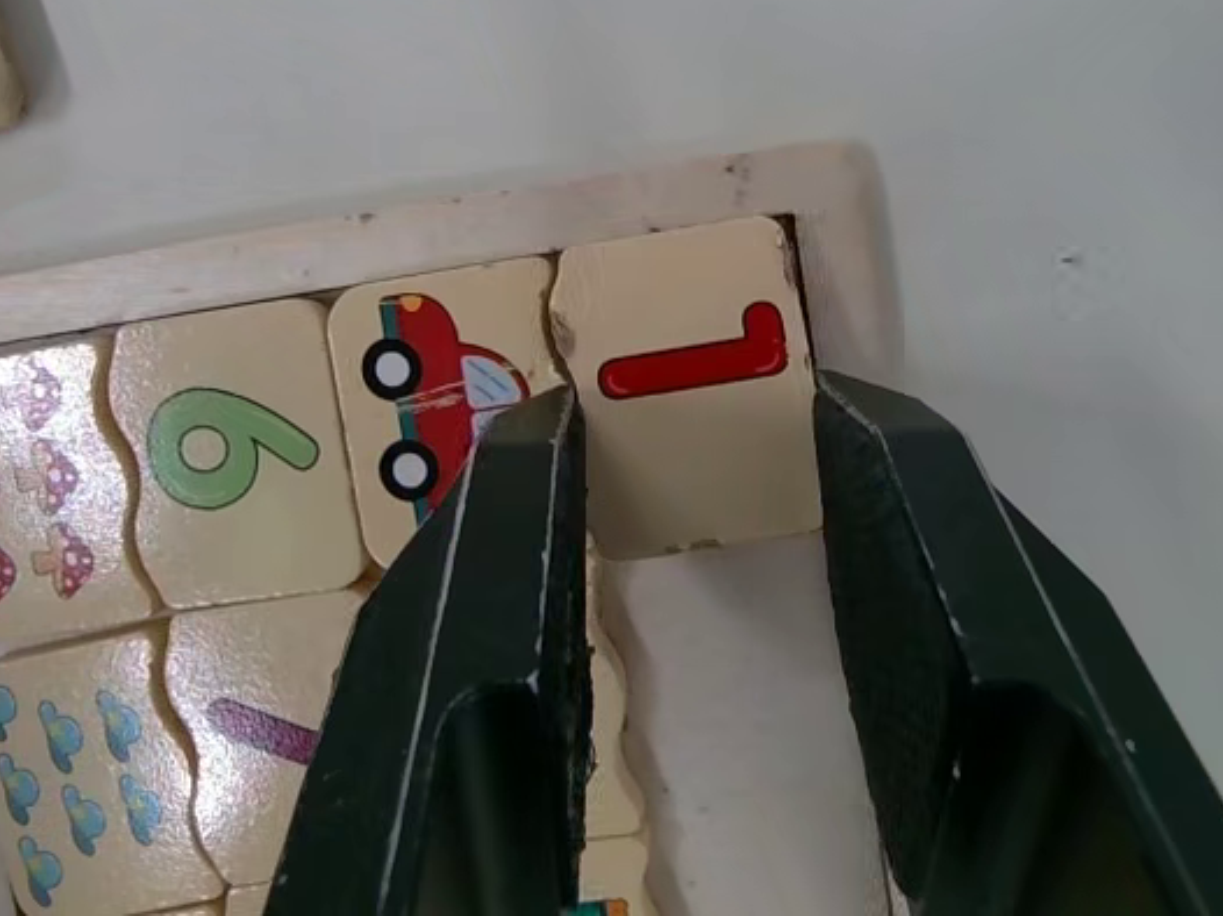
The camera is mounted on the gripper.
> If the camera panned left, would the puzzle board at [819, 189]'s distance from the centre of the view grow?
yes
> Which of the image's two halves, left or right, should you print if you want the puzzle board at [819, 189] out of the print?
left
